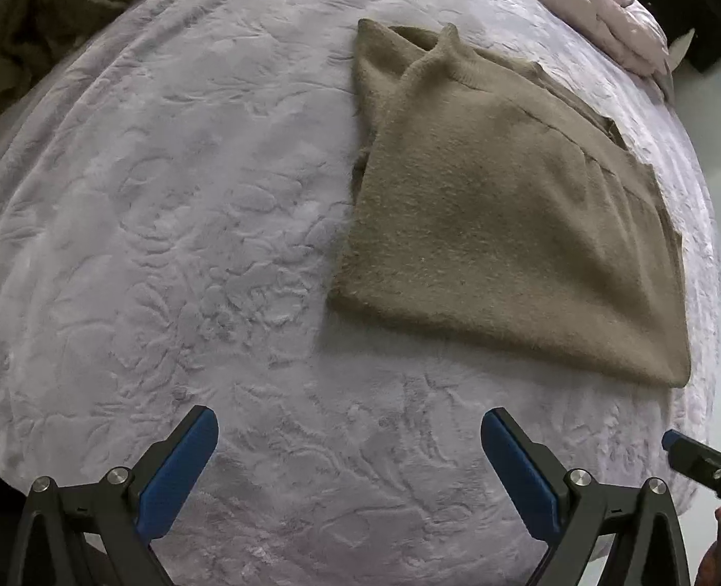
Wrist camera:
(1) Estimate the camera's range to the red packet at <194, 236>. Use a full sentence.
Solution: This image doesn't seem to have a red packet in it.
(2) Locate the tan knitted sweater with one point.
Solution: <509, 219>
